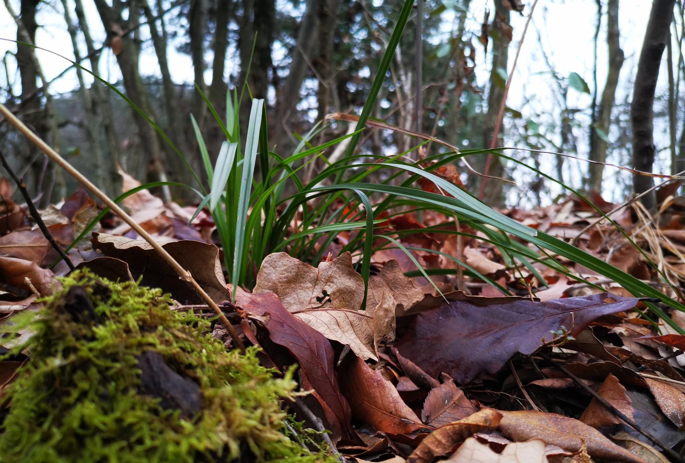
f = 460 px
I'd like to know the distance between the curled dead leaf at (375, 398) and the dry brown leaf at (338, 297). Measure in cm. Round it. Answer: 5 cm
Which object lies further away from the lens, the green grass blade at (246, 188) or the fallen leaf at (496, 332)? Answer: the fallen leaf
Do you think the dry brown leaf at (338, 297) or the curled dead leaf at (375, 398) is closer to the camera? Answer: the curled dead leaf
